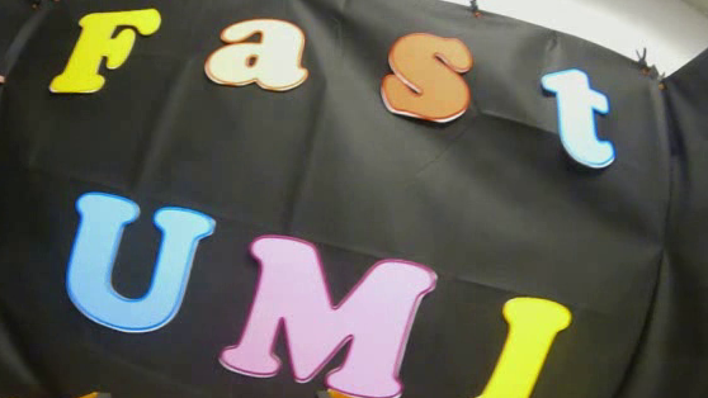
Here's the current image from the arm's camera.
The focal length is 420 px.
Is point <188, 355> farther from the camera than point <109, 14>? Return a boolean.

False

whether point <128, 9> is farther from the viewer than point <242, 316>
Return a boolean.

True

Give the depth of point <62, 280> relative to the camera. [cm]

73.6 centimeters.

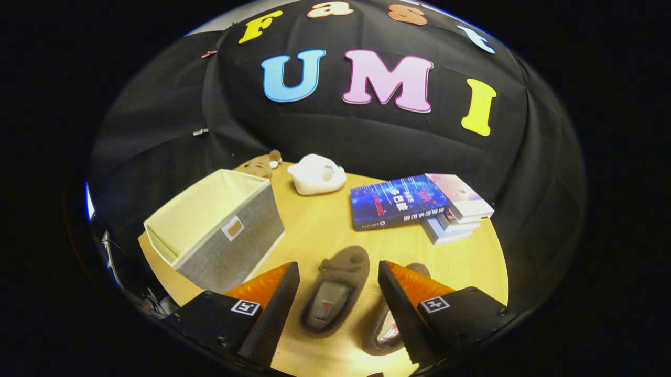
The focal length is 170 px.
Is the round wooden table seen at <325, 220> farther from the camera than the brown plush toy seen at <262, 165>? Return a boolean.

False

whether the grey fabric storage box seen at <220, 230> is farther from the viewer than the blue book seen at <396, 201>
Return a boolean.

False

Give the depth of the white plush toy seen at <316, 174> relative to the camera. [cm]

51.4 centimeters.

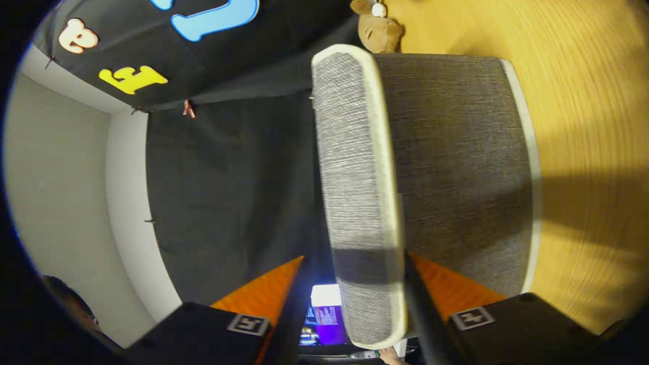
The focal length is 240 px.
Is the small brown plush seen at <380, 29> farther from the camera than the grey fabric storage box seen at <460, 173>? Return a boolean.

True

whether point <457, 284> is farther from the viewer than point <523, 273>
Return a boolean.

False

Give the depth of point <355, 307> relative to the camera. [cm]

13.8 centimeters.

